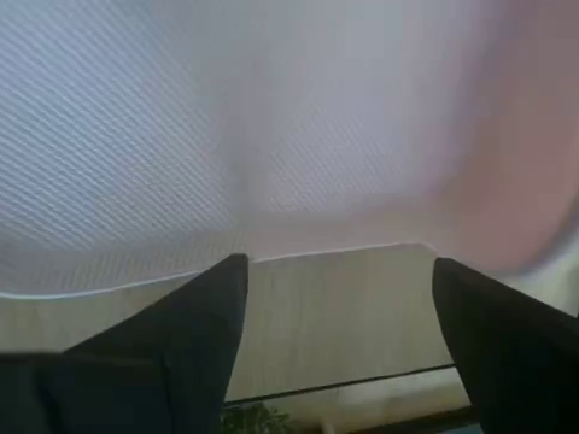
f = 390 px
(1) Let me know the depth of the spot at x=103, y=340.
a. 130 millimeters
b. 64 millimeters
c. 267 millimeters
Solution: b
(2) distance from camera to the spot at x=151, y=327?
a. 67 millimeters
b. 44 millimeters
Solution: a
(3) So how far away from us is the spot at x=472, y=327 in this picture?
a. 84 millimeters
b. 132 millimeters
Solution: a
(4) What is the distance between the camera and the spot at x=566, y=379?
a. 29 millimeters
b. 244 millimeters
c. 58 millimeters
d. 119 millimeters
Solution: c
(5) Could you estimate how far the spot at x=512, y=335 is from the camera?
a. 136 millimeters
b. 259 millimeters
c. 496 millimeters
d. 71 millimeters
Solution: d
